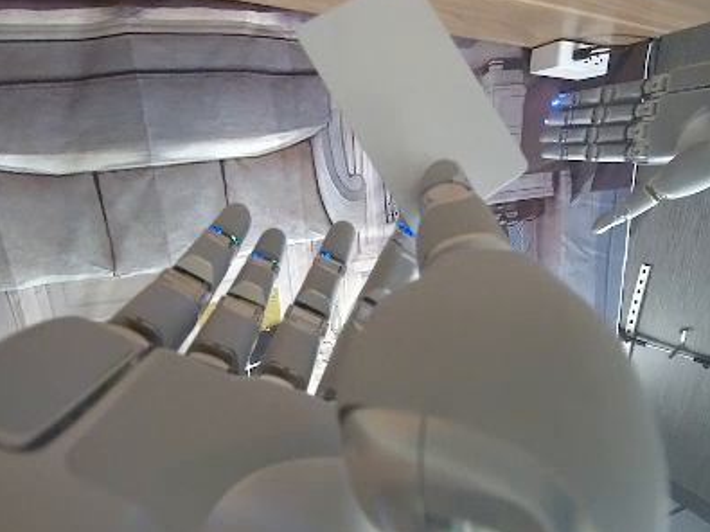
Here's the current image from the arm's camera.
1. What is the Euclidean distance between the point at (85, 230) and the point at (642, 290), in centimeters? Format: JSON
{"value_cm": 230.8}
2. What is the Euclidean distance between the point at (601, 123) and the point at (171, 182), in centimeters? Format: JSON
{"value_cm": 58.2}
3. What is the Euclidean distance between the point at (11, 141) and the point at (328, 117), in centimeters? Format: JSON
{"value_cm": 47.1}
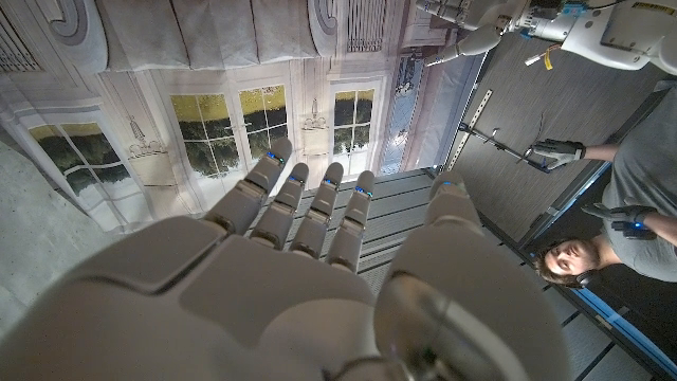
4. What is the Euclidean distance between the point at (196, 132) and the point at (219, 32), in centimeters? Format: JSON
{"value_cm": 27.6}
5. What is the Euclidean distance between the point at (499, 66) and the point at (92, 152), in centimeters? Format: JSON
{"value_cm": 253.3}
6. What is the Euclidean distance between the point at (226, 40) and the point at (125, 158), in centimeters? Format: JSON
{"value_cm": 45.9}
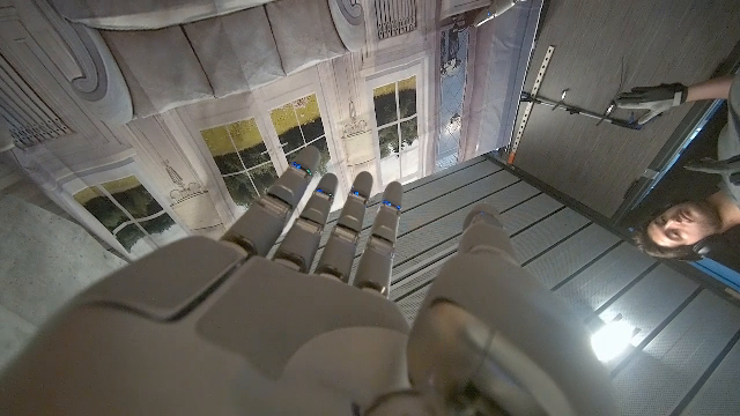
7. What is the Euclidean distance between the point at (204, 193) and the point at (186, 160), in centimeters? Format: JSON
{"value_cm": 10.7}
8. What is the Euclidean distance between the point at (567, 168) and the point at (527, 113), in centimeters? Format: JSON
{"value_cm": 51.3}
9. What is the Euclidean distance between the point at (586, 93) and the point at (178, 21), in centimeters? Format: JSON
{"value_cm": 228.3}
